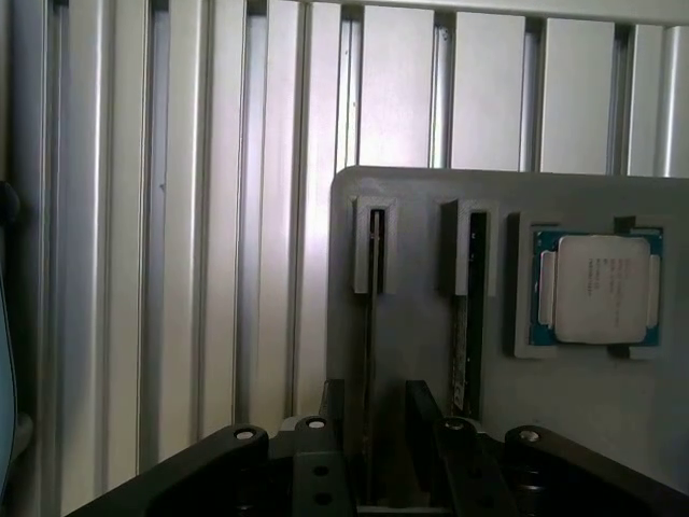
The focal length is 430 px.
**In this picture, how far from the camera is the spot at pixel (429, 153)? Tell me briefly.**
Looks like 182 millimeters.

**need distance the spot at pixel (459, 35) to the spot at pixel (547, 421)
Tell me briefly.**
I get 170 millimeters.

**From the spot at pixel (146, 135), how far is the spot at pixel (163, 471)? Tell me briefly.**
Best guess: 141 millimeters.

**Is the spot at pixel (547, 421) more than 300 millimeters from where the picture was taken? Reply YES or NO.**
NO

**Checking: how far is the spot at pixel (146, 135) from my camera right now? Tell me briefly.**
The depth is 178 millimeters.

